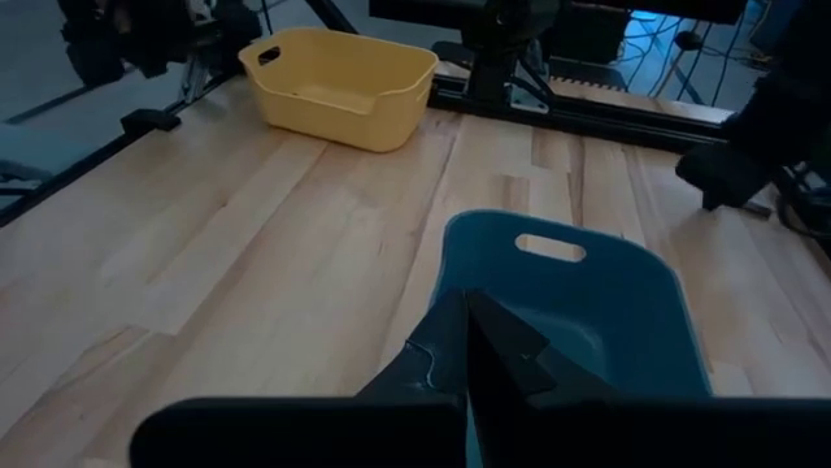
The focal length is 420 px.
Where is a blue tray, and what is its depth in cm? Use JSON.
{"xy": [601, 303], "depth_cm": 29.7}
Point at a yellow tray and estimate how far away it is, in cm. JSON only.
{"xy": [342, 89], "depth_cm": 55.7}
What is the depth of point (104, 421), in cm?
23.7
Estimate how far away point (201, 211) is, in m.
0.38
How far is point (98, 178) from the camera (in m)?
0.40
